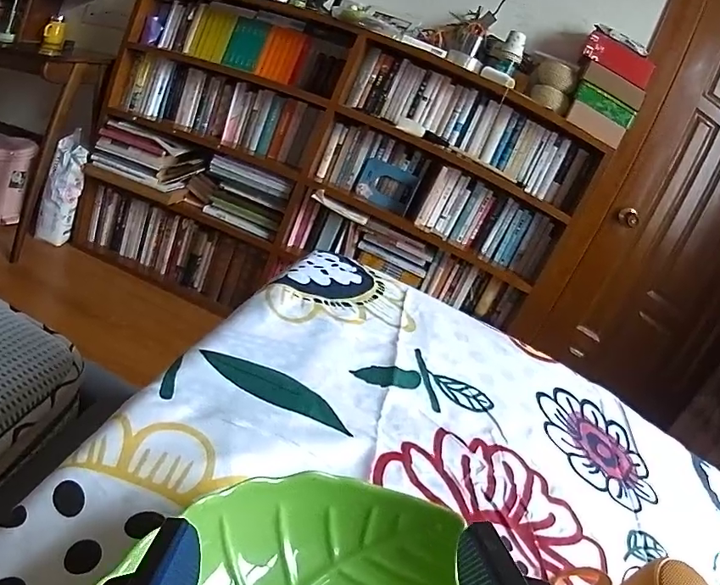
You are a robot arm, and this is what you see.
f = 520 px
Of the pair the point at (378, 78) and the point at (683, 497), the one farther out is the point at (378, 78).
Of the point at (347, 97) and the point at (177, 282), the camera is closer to the point at (347, 97).
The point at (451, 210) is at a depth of 1.62 metres.
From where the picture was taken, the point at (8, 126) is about 1.89 metres away.
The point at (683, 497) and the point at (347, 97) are 1.42 metres apart.
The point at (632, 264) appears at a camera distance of 1.70 metres.
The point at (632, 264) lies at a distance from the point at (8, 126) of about 2.62 metres.
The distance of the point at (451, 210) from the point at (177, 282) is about 0.99 metres.
